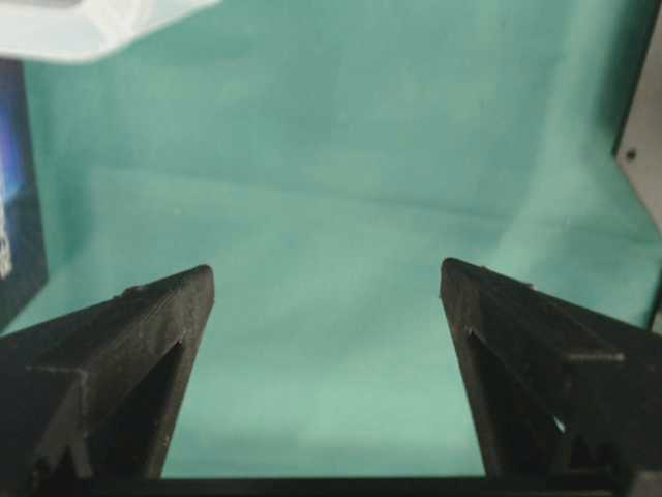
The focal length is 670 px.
(1) Which is farther away in this picture, the case at <93, 27> or the surface at <618, 189>?
Solution: surface at <618, 189>
(2) The surface at <381, 81> is how far from the camera? [centimetres]
Solution: 35.1
(3) Depth reading at the surface at <28, 158>? [centimetres]
Solution: 37.2
(4) If I'm looking through this camera, how far away is the surface at <206, 254>? [centimetres]
Solution: 39.9
(5) How much distance separates the camera from the surface at <245, 417>? [centimetres]
Solution: 44.5
(6) Is the surface at <254, 457> further back in the scene than the surface at <113, 209>? (Y/N)
Solution: Y
